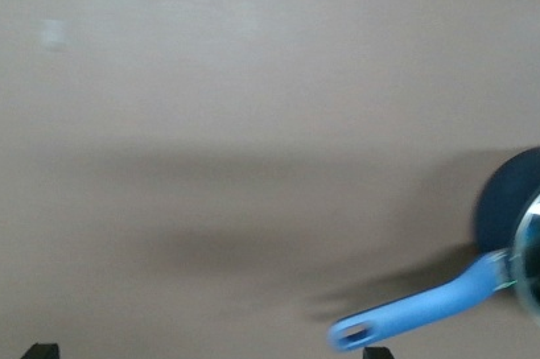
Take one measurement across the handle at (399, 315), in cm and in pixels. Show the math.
Actual size: about 16.4 cm
Edge pixels: (333, 346), (504, 269)
Apparent size = sqrt((504 - 333)^2 + (346 - 269)^2) = 188 px
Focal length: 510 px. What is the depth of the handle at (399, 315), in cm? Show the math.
Distance = focal length * actual size / apparent size = 510 * 16.4 / 188 = 44.5 cm
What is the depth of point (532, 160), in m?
0.48
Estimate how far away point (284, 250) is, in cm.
51.4
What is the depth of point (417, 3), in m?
0.48
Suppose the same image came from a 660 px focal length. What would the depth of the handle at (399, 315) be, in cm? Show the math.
Distance = focal length * actual size / apparent size = 660 * 16.4 / 188 = 57.6 cm
